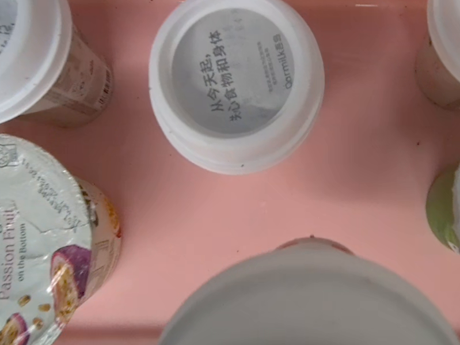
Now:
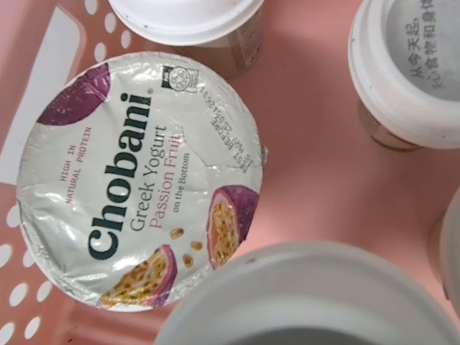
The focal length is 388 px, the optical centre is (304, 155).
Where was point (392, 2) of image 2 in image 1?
[176, 46]
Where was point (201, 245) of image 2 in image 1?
[49, 306]
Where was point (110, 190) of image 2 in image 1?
out of view
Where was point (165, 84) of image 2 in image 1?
out of view
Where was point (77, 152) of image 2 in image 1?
out of view
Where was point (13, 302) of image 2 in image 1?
out of view
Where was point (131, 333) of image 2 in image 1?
out of view
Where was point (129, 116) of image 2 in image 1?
out of view
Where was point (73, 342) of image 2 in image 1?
out of view
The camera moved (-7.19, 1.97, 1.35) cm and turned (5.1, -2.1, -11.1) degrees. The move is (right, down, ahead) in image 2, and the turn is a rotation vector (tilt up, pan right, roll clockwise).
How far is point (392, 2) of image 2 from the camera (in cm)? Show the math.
In image 1: (176, 46)
Lens distortion: small, but non-square pixels can throw off triangulation
Depth: about 14.8 cm
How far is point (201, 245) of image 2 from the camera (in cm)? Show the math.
In image 1: (49, 306)
Lens distortion: small, but non-square pixels can throw off triangulation
Depth: about 14.5 cm
